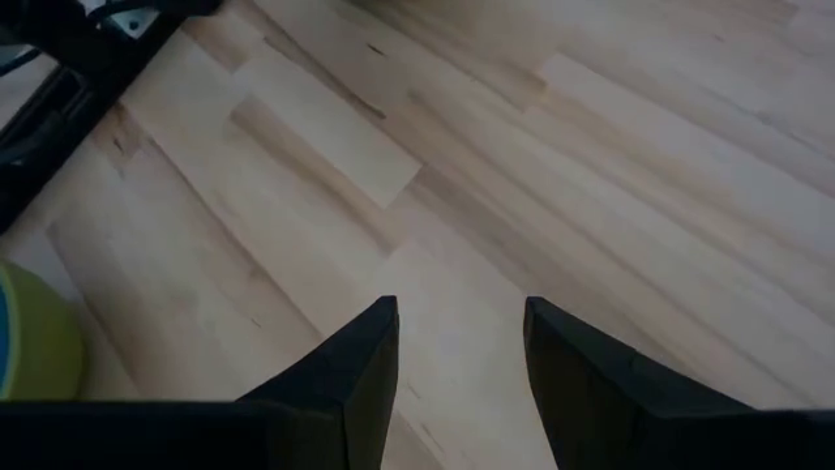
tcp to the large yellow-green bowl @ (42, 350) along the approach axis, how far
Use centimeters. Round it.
About 15 centimeters.
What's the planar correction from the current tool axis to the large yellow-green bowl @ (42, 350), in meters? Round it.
It's 0.27 meters to the left and 0.12 meters down.
